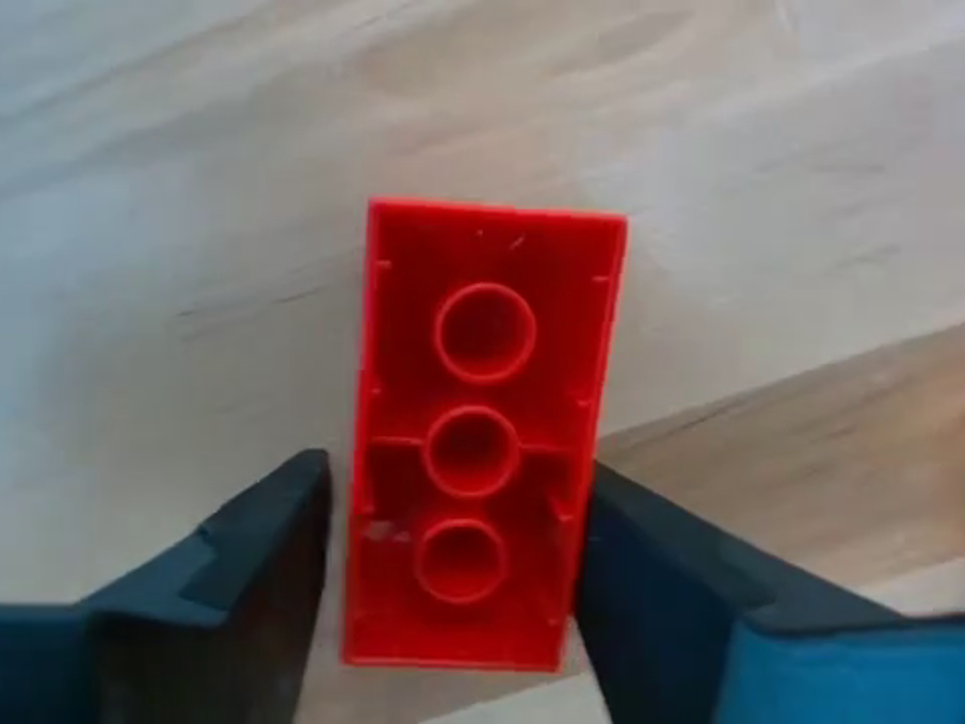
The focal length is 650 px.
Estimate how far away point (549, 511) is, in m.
0.091
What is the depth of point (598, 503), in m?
0.087
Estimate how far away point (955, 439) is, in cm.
11.3
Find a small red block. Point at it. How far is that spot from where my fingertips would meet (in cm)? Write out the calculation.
Where the fingertips would meet: at (450, 481), depth: about 11.0 cm
Small red block: at (491, 294), depth: about 8.4 cm
Ahead = object depth - fingertip depth = 8.4 - 11.0 = -2.6 cm
Right of the fingertips: about 0.3 cm
Down from the fingertips: about -2.9 cm
Total distance = sqrt(ahead^2 + right^2 + down^2) = sqrt((-2.6)^2 + 0.3^2 + (-2.9)^2) = 3.9 cm
